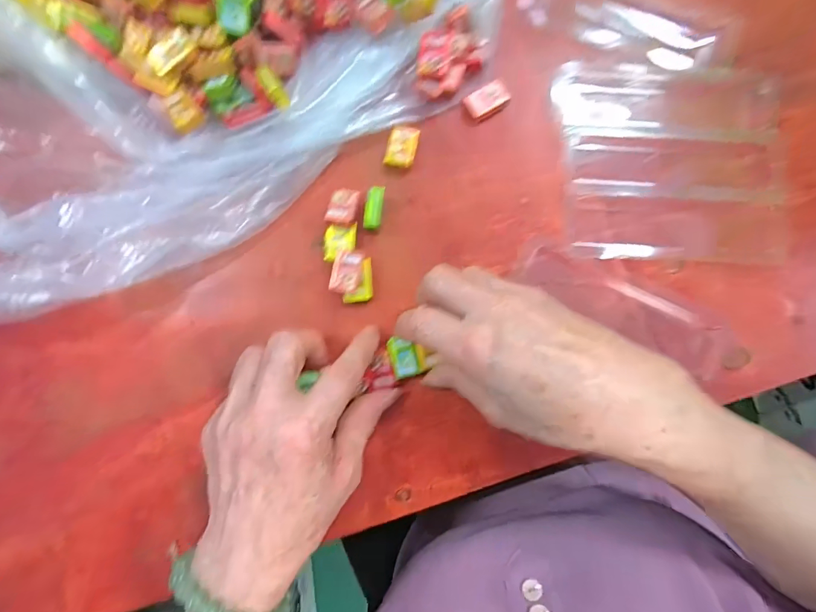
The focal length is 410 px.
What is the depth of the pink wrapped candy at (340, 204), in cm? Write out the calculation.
Edges: (346, 188), (338, 224)
Physical span: about 2.4 cm
Span in pixels = sqrt((346 - 338)^2 + (224 - 188)^2) = 37 px
Depth = focal length * physical span / span in pixels = 410 * 2.4 / 37 = 26.6 cm
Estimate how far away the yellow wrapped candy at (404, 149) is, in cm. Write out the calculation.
Edges: (407, 126), (397, 168)
Physical span: about 2.8 cm
Span in pixels = sqrt((407 - 397)^2 + (168 - 126)^2) = 43 px
Depth = focal length * physical span / span in pixels = 410 * 2.8 / 43 = 26.7 cm
